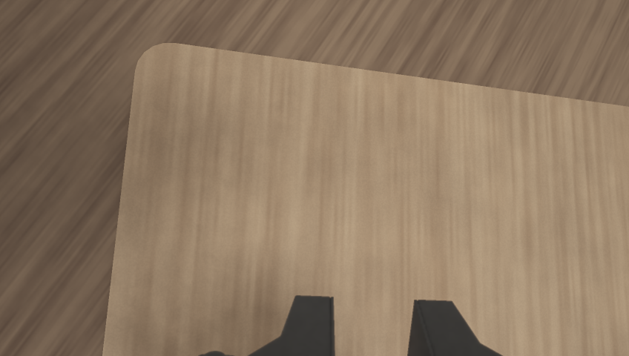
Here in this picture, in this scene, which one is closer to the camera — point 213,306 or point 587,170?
point 213,306

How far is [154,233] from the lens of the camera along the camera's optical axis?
0.185m

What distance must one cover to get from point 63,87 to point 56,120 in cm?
1.5

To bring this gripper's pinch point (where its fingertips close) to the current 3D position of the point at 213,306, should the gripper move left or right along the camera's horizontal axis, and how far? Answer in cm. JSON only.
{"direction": "left", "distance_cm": 5.4}

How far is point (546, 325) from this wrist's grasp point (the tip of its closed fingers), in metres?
0.163

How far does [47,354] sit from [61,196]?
6.0 centimetres

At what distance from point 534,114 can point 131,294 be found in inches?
8.52

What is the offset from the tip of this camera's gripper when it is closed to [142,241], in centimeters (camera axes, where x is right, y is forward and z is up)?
(-8.3, 8.3, 0.7)

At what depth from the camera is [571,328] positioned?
0.735ft

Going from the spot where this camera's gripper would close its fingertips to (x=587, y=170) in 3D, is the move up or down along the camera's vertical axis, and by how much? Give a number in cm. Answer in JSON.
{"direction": "up", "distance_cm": 3.7}

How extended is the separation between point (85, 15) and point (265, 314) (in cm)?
15.0

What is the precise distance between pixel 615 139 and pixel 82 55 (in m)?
0.276

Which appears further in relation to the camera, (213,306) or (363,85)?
(363,85)

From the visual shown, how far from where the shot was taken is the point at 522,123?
23.8cm

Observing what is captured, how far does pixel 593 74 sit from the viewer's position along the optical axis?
256 mm

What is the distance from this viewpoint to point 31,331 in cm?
16.9

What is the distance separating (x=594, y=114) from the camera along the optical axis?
250 millimetres

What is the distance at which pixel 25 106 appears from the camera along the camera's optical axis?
182mm

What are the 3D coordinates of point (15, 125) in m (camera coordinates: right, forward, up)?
(-0.120, 0.180, 0.021)

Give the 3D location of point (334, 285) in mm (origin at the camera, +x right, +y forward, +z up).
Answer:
(9, 199, -48)

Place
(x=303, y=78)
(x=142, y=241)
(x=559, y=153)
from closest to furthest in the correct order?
(x=142, y=241)
(x=303, y=78)
(x=559, y=153)

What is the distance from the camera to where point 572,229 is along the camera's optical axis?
0.234m

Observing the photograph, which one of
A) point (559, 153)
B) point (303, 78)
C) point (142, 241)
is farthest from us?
point (559, 153)

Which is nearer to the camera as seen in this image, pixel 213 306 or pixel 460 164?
pixel 213 306

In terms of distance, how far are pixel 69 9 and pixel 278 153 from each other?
10.9 centimetres

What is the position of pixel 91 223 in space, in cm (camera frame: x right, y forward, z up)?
(-9.0, 18.0, -1.8)

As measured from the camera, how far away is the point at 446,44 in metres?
0.235
